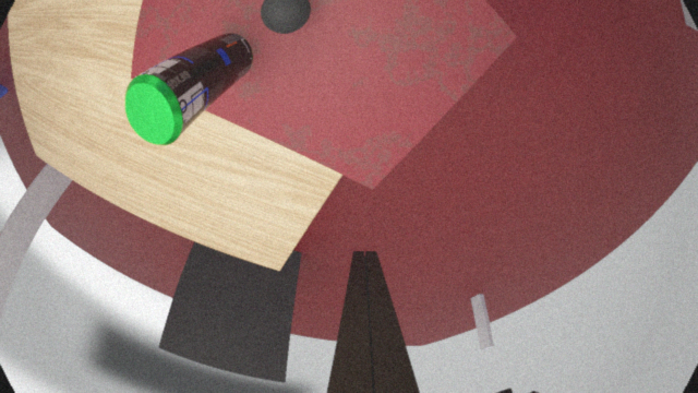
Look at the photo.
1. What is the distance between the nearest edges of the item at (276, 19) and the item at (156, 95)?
roughly 1.2 in
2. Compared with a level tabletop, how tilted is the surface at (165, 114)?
roughly 0°
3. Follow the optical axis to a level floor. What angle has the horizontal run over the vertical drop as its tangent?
roughly 46°
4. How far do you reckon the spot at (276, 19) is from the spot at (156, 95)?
roughly 4.2 in
